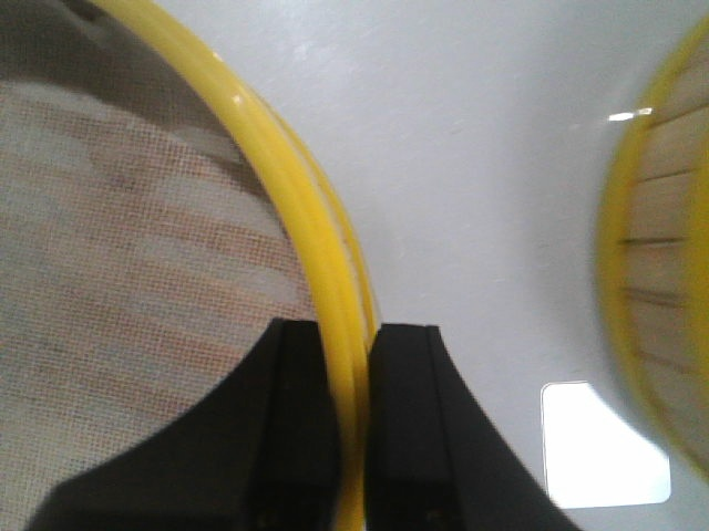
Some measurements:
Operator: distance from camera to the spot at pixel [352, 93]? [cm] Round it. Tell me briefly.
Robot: The spot at pixel [352, 93] lies at roughly 20 cm from the camera.
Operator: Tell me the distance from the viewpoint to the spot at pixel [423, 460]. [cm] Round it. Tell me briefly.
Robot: From the lens, the spot at pixel [423, 460] is about 8 cm away.
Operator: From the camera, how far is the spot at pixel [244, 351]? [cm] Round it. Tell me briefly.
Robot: The distance from the camera to the spot at pixel [244, 351] is 19 cm.
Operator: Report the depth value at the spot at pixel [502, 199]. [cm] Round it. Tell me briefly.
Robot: The depth of the spot at pixel [502, 199] is 19 cm.
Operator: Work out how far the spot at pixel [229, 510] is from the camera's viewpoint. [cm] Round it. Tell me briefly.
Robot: The spot at pixel [229, 510] sits 6 cm from the camera.
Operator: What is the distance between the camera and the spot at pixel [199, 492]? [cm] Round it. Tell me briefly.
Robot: Measured from the camera, the spot at pixel [199, 492] is 6 cm away.
